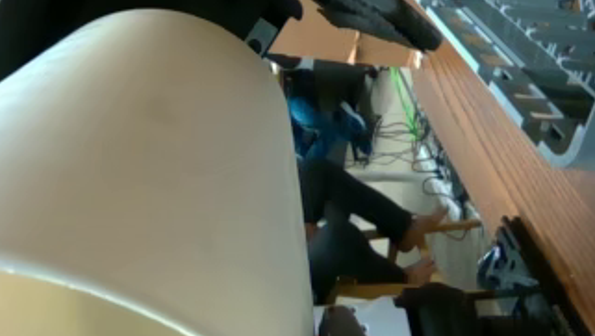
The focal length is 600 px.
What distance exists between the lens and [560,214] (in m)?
0.567

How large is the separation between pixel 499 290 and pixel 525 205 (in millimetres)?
100

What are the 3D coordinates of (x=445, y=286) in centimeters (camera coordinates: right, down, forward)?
(12.5, 9.9, 51.3)

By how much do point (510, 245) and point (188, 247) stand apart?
0.586 meters

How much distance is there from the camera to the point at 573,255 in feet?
1.789

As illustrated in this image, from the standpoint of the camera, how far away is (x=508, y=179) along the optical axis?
2.174ft

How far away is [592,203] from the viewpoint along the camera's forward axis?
52.1cm

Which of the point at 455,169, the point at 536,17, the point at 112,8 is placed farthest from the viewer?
the point at 455,169

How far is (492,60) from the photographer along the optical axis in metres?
0.530

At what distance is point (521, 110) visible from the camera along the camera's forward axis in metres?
0.449

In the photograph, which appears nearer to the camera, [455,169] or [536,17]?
[536,17]

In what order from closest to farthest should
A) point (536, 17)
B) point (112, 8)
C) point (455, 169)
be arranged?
point (112, 8) < point (536, 17) < point (455, 169)

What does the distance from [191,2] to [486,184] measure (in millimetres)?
604

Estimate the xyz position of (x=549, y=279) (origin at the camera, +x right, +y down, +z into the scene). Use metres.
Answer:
(0.235, 0.102, 0.564)

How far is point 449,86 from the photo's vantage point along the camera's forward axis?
2.749 ft

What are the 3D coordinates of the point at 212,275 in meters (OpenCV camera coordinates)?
(-0.009, 0.011, 0.066)

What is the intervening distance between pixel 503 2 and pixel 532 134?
0.196 m

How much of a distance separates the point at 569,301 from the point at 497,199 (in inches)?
6.51

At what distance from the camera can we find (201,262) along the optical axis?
6.6 cm

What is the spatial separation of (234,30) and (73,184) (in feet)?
0.425

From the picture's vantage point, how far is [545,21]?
0.532 m

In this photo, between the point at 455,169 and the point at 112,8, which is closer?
the point at 112,8
